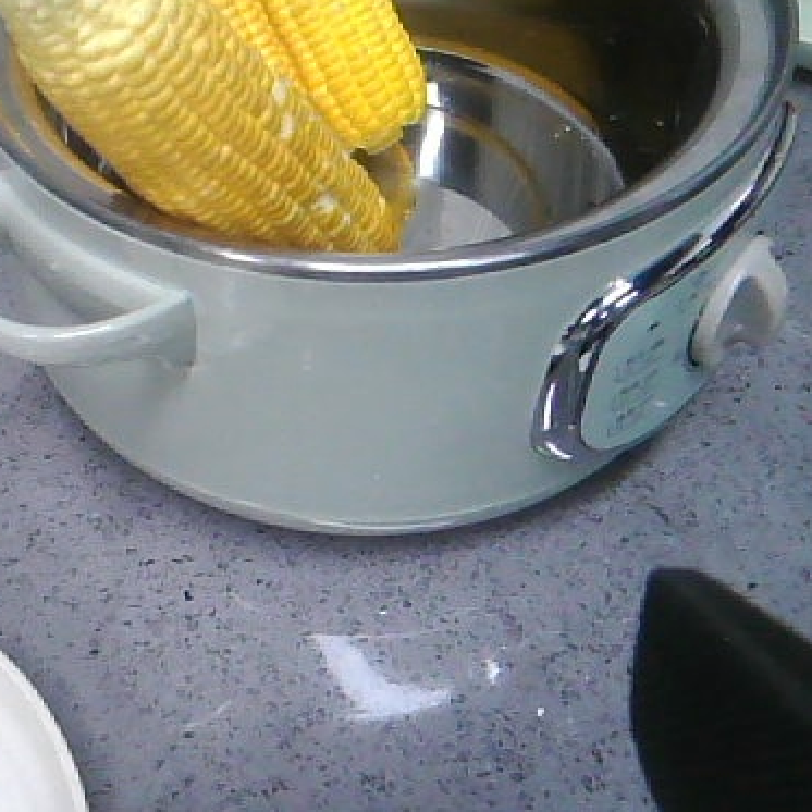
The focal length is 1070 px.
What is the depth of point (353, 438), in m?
0.28
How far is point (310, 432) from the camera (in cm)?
28.6
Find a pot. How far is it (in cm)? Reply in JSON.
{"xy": [438, 384], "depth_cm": 27.0}
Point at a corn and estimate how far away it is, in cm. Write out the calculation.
Position in the image: (125, 46)
Edges: (100, 151), (229, 24)
Size in the image = sqrt((229 - 100)^2 + (151 - 24)^2) = 181 px
Real size ≈ 4.0 cm
Distance = focal length * real size / size in the image = 1070 * 4.0 / 181 = 23.6 cm
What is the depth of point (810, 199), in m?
0.45
